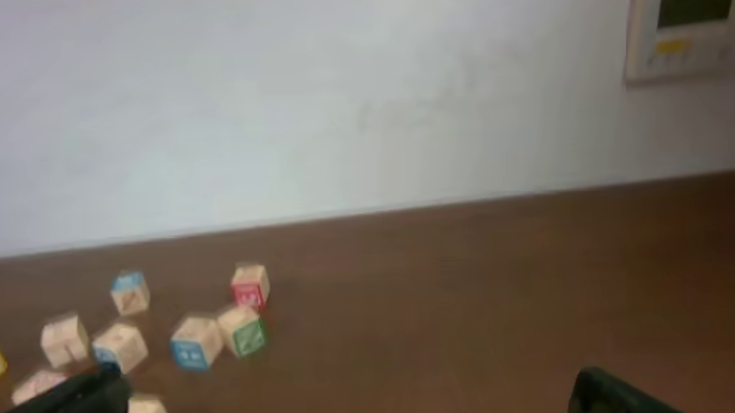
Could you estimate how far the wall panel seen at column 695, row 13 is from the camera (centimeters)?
55.6 cm.

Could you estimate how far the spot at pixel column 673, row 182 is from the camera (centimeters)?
64.3 cm.

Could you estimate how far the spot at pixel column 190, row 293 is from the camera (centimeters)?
51.5 cm.

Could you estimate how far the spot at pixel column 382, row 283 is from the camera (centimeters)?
49.4 cm.

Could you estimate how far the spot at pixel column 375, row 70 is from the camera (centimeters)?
57.3 cm.

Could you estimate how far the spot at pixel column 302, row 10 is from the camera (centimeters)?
54.1 cm.

